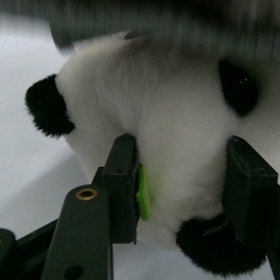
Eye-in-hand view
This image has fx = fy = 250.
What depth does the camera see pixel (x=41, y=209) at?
15.6 centimetres

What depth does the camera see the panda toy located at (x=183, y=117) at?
9.3 centimetres

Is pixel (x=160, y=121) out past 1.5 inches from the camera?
yep

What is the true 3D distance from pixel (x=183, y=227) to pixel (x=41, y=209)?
9.8 centimetres

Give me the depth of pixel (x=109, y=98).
9.9 centimetres

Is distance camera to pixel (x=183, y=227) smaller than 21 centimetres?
yep

